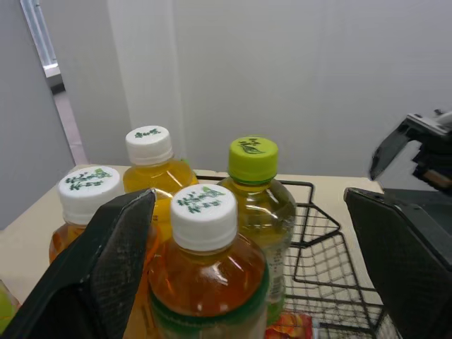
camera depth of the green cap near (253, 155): 0.16 m
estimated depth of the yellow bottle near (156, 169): 0.19 m
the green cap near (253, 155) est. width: 0.03 m
